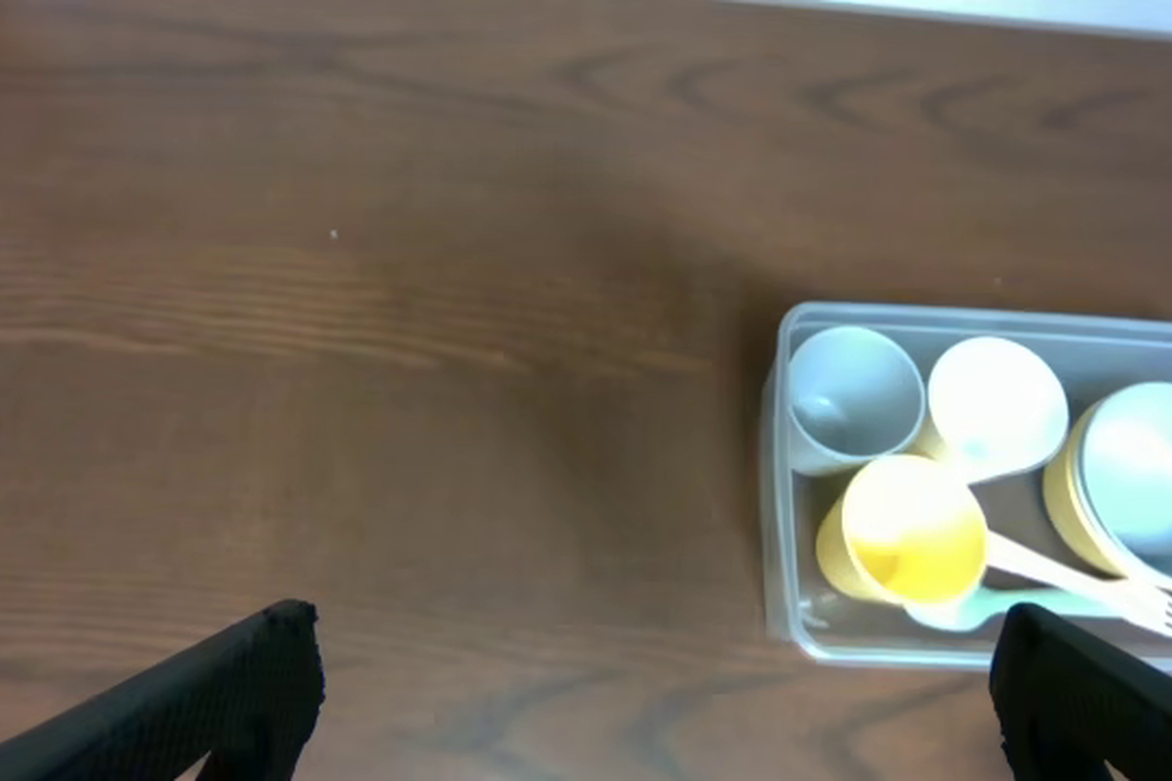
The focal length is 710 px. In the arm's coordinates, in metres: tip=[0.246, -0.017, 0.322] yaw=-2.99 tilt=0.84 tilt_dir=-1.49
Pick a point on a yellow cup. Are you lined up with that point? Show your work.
Yellow cup: pixel (899, 539)
Going straight down, the gripper lands at: (592, 662)
Offset right in the image ≈ 0.166 m
Offset up in the image ≈ 0.066 m
Image right, in the arm's axes = (cos(yaw), sin(yaw)) = (cos(-2.99), sin(-2.99)) = (-0.989, -0.151)
Image up, in the arm's axes = (-sin(yaw), cos(yaw)) = (0.151, -0.989)
Move = offset right · image right + offset up · image up = 0.166 · (-0.989, -0.151) + 0.066 · (0.151, -0.989) = (-0.154, -0.090) m
Target = tip + move = (0.246, -0.017) + (-0.154, -0.090) = (0.092, -0.107) m
Length of the move = √((-0.154)² + (-0.090)²) = 0.178 m
Lined up (within 0.02 m)? 0.178 ≥ 0.02, so no
